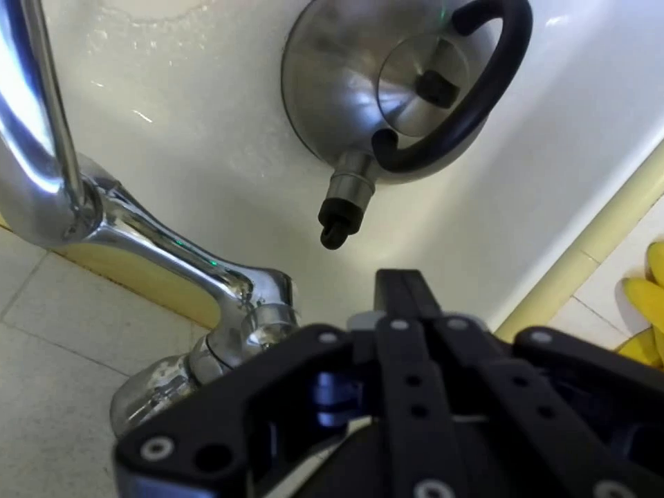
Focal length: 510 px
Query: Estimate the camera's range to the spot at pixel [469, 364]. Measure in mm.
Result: 109 millimeters
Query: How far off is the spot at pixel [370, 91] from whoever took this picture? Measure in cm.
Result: 41.9 centimeters
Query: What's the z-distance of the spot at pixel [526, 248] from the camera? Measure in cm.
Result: 48.5 centimeters
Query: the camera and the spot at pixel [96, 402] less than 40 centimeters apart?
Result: yep
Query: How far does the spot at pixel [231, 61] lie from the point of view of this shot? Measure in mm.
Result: 472 millimeters
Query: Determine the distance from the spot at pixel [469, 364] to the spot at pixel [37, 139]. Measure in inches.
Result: 5.5 inches
